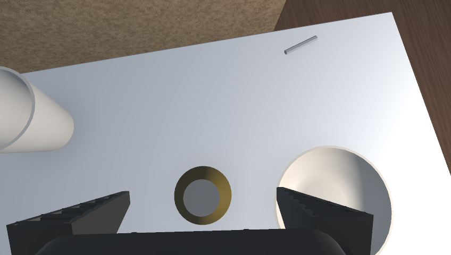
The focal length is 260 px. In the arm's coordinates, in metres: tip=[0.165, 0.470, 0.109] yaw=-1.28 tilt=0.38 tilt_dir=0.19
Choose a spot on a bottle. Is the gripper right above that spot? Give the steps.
Bottle: pixel (202, 195)
Going straight down, the gripper lands at: (206, 189)
Gap right in the picture ≈ -0.002 m
Gap up in the picture ≈ -0.005 m
Picture right, in the arm's axes = (cos(yaw), sin(yaw)) = (cos(-1.28), sin(-1.28)) = (0.287, -0.958)
Picture up, in the arm's axes = (-sin(yaw), cos(yaw)) = (0.958, 0.287)
Move = gap right × picture right + gap up × picture up = -0.002 × (0.287, -0.958) + (-0.005) × (0.958, 0.287) = (-0.005, 0.000) m
New position = tip + move = (0.165, 0.470) + (-0.005, 0.000) = (0.160, 0.470) m
Length of the move = √((-0.005)² + 0.000²) = 0.005 m
Lined up (within 0.02 m)? 0.005 < 0.02, so yes
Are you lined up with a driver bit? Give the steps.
Driver bit: pixel (300, 44)
Going straight down, the gripper lands at: (206, 189)
Gap right in the picture ≈ 0.138 m
Gap up in the picture ≈ 0.201 m
Picture right, in the arm's axes = (cos(yaw), sin(yaw)) = (cos(-1.28), sin(-1.28)) = (0.287, -0.958)
Picture up, in the arm's axes = (-sin(yaw), cos(yaw)) = (0.958, 0.287)
Move = gap right × picture right + gap up × picture up = 0.138 × (0.287, -0.958) + 0.201 × (0.958, 0.287) = (0.232, -0.075) m
New position = tip + move = (0.165, 0.470) + (0.232, -0.075) = (0.397, 0.395) m
Length of the move = √(0.232² + (-0.075)²) = 0.244 m
Lined up (within 0.02 m)? 0.244 ≥ 0.02, so no
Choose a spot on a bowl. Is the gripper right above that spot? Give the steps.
Bowl: pixel (342, 186)
Going straight down, the gripper lands at: (206, 189)
Gap right in the picture ≈ 0.181 m
Gap up in the picture ≈ -0.005 m
Picture right, in the arm's axes = (cos(yaw), sin(yaw)) = (cos(-1.28), sin(-1.28)) = (0.287, -0.958)
Picture up, in the arm's axes = (-sin(yaw), cos(yaw)) = (0.958, 0.287)
Move = gap right × picture right + gap up × picture up = 0.181 × (0.287, -0.958) + (-0.005) × (0.958, 0.287) = (0.047, -0.175) m
New position = tip + move = (0.165, 0.470) + (0.047, -0.175) = (0.212, 0.295) m
Length of the move = √(0.047² + (-0.175)²) = 0.181 m
Lined up (within 0.02 m)? 0.181 ≥ 0.02, so no
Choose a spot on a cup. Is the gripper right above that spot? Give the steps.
Cup: pixel (42, 122)
Going straight down, the gripper lands at: (206, 189)
Gap right in the picture ≈ -0.170 m
Gap up in the picture ≈ 0.070 m
Picture right, in the arm's axes = (cos(yaw), sin(yaw)) = (cos(-1.28), sin(-1.28)) = (0.287, -0.958)
Picture up, in the arm's axes = (-sin(yaw), cos(yaw)) = (0.958, 0.287)
Move = gap right × picture right + gap up × picture up = -0.170 × (0.287, -0.958) + 0.070 × (0.958, 0.287) = (0.018, 0.183) m
New position = tip + move = (0.165, 0.470) + (0.018, 0.183) = (0.183, 0.653) m
Length of the move = √(0.018² + 0.183²) = 0.184 m
Lined up (within 0.02 m)? 0.184 ≥ 0.02, so no
